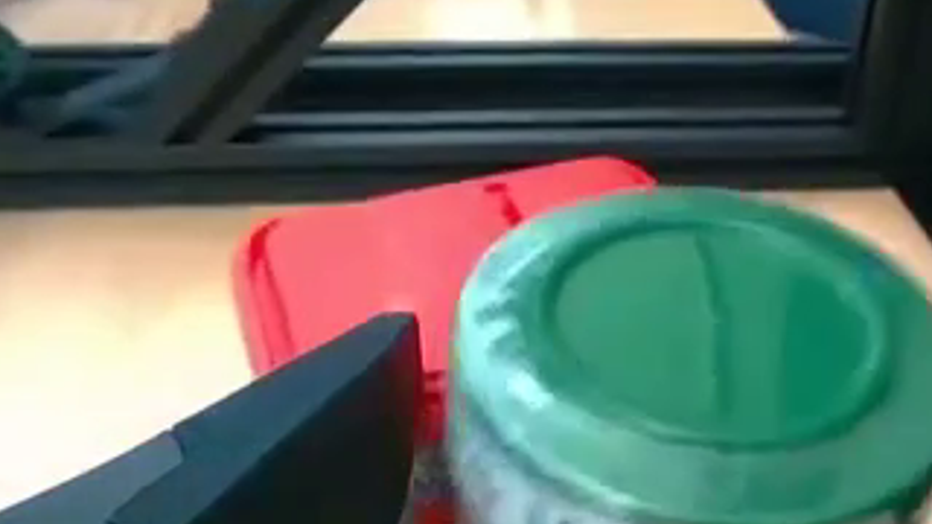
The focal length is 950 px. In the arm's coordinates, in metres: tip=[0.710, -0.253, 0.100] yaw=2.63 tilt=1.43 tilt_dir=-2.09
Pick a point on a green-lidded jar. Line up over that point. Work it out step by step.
Green-lidded jar: pixel (700, 371)
Where the gripper would land: (695, 368)
Error right in the picture ≈ -0.003 m
Error up in the picture ≈ -0.025 m
Picture right, in the arm's axes = (cos(yaw), sin(yaw)) = (cos(2.63), sin(2.63)) = (-0.872, 0.490)
Picture up, in the arm's axes = (-sin(yaw), cos(yaw)) = (-0.490, -0.872)
Move = error right × picture right + error up × picture up = -0.003 × (-0.872, 0.490) + (-0.025) × (-0.490, -0.872) = (0.015, 0.020) m
Target = tip + move = (0.710, -0.253) + (0.015, 0.020) = (0.725, -0.233) m
Distance to move = √(0.015² + 0.020²) = 0.025 m
Already lined up (within 0.02 m)? 0.025 ≥ 0.02, so no
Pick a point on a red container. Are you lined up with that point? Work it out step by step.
Red container: pixel (350, 254)
Where the gripper would land: (695, 368)
Error right in the picture ≈ -0.045 m
Error up in the picture ≈ 0.024 m
Picture right, in the arm's axes = (cos(yaw), sin(yaw)) = (cos(2.63), sin(2.63)) = (-0.872, 0.490)
Picture up, in the arm's axes = (-sin(yaw), cos(yaw)) = (-0.490, -0.872)
Move = error right × picture right + error up × picture up = -0.045 × (-0.872, 0.490) + 0.024 × (-0.490, -0.872) = (0.027, -0.043) m
Target = tip + move = (0.710, -0.253) + (0.027, -0.043) = (0.737, -0.296) m
Distance to move = √(0.027² + (-0.043)²) = 0.051 m
Lined up (within 0.02 m)? 0.051 ≥ 0.02, so no
